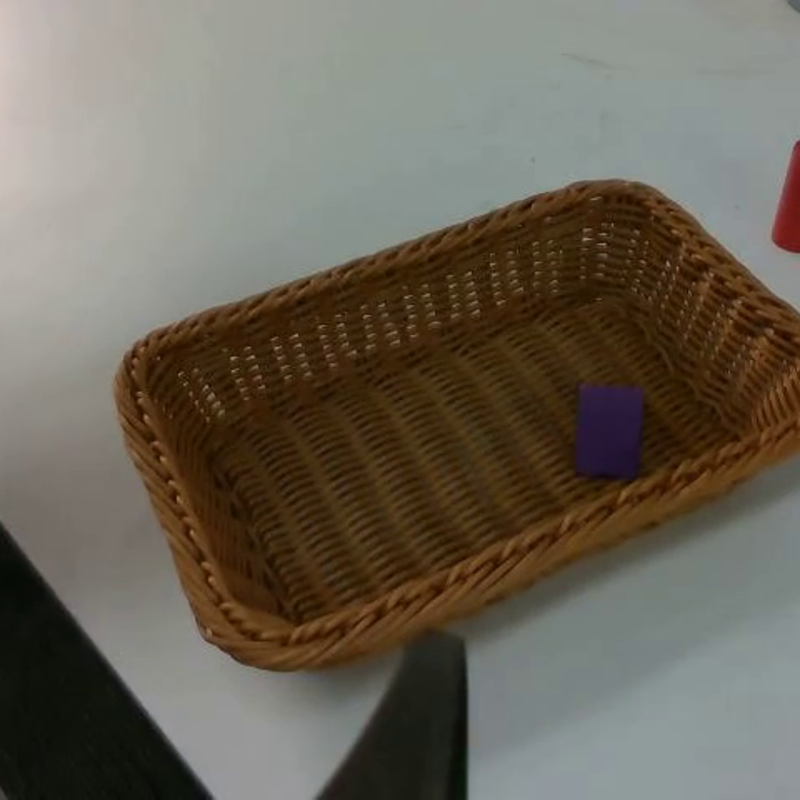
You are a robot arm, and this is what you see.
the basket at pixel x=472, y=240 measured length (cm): 29.7
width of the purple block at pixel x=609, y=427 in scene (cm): 2.9
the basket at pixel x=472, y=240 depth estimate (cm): 52.1
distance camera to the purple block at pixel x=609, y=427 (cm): 46.9
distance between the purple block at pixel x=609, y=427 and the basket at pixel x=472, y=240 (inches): 5.0
